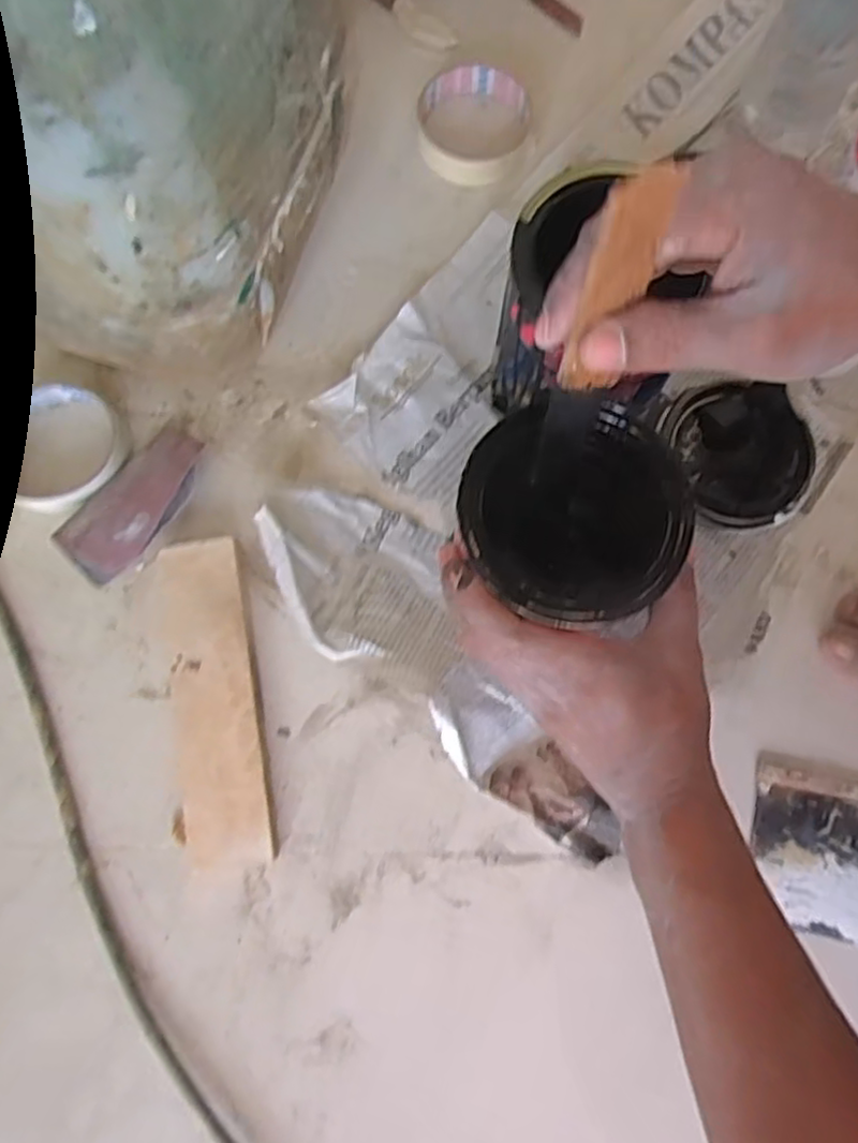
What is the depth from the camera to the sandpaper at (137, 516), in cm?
46.0
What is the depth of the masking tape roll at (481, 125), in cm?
52.1
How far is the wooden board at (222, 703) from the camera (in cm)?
43.8
